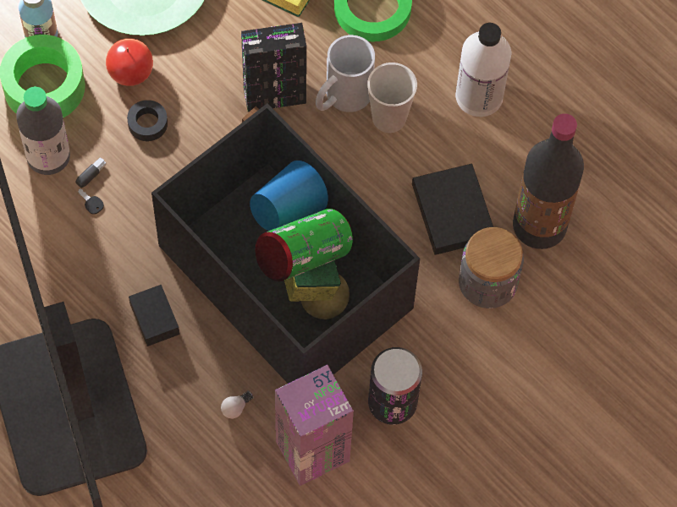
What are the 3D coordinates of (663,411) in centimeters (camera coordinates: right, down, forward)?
(43.4, 21.2, 288.4)

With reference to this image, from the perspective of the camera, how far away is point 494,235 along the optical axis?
287.3 centimetres

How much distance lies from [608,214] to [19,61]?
2.796ft

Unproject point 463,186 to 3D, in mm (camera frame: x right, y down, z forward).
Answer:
(173, -93, 2990)

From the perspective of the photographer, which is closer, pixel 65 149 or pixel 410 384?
pixel 410 384

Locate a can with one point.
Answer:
(304, 244)

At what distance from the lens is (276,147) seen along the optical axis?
9.660ft

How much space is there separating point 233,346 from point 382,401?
23.7cm

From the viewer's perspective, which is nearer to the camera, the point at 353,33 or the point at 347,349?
the point at 347,349

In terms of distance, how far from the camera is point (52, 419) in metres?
2.853

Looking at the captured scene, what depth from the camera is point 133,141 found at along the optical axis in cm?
303.3

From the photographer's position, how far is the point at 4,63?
3.025 meters

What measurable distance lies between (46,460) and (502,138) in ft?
2.568

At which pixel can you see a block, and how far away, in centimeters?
[154, 315], 289.7 centimeters

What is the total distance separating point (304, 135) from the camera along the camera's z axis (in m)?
3.042

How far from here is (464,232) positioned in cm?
296.1

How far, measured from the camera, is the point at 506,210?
300.1cm

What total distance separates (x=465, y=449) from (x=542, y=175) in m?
0.379
